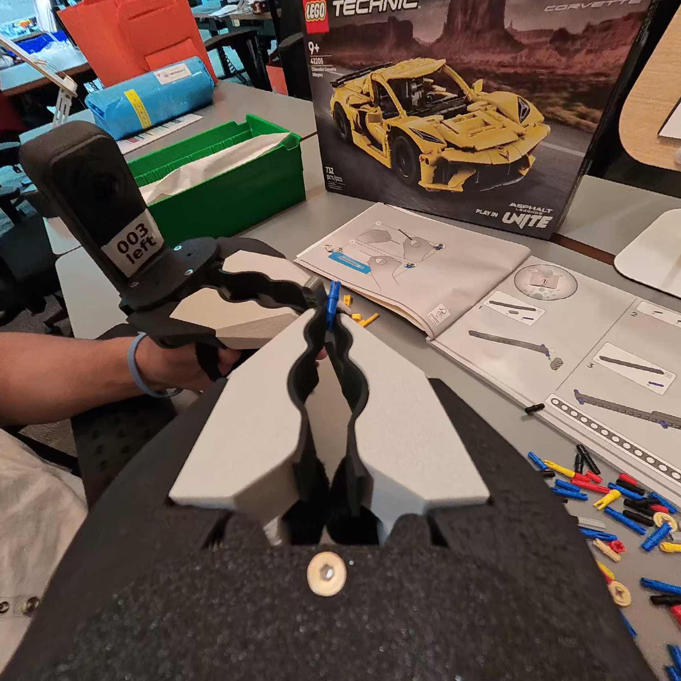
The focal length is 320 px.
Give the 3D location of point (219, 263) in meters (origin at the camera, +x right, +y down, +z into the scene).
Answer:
(-0.079, -0.050, 0.212)

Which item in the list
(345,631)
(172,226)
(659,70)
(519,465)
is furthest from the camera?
(172,226)

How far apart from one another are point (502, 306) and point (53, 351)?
1.566 feet

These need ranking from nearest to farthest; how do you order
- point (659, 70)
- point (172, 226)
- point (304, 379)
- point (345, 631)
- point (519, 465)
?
point (345, 631) → point (519, 465) → point (304, 379) → point (659, 70) → point (172, 226)

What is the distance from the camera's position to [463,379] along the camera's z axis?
0.330m

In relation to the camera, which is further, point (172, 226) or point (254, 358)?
point (172, 226)

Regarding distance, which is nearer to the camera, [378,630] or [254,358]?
[378,630]

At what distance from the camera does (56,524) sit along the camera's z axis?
273 mm

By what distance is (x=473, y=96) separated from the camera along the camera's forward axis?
0.385 metres

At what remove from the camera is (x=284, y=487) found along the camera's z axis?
6.8 centimetres

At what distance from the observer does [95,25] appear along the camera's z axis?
3.364 feet

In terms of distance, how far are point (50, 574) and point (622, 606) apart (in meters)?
0.414

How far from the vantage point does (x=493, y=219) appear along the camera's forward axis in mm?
463

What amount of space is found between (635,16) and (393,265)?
28.9 centimetres

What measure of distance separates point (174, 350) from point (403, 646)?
0.237m

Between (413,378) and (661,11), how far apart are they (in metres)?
1.389

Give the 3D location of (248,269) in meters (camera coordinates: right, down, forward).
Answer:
(-0.056, -0.043, 0.196)

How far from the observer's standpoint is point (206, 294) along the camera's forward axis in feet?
0.615

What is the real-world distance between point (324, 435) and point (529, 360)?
0.216 meters

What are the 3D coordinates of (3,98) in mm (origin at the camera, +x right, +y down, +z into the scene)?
(-2109, -1509, 2024)

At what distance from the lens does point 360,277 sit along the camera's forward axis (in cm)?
43.6

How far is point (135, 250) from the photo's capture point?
0.214 meters

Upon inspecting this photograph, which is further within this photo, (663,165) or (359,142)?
(359,142)
